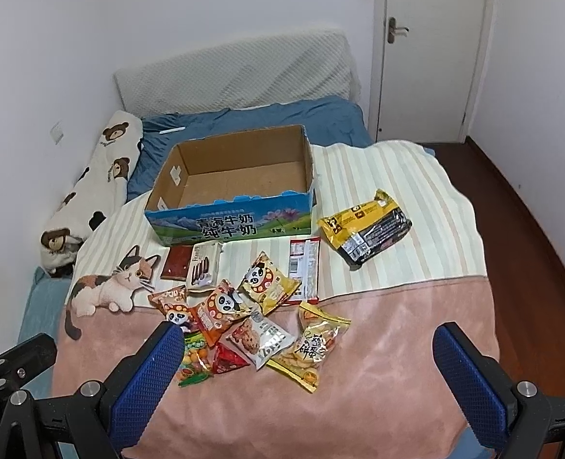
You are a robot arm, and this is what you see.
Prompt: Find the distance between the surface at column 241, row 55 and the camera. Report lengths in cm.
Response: around 146 cm

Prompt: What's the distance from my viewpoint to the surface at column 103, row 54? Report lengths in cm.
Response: around 131 cm

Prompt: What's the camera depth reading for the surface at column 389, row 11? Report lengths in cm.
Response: around 136 cm

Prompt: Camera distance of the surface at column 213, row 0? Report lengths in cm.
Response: around 124 cm

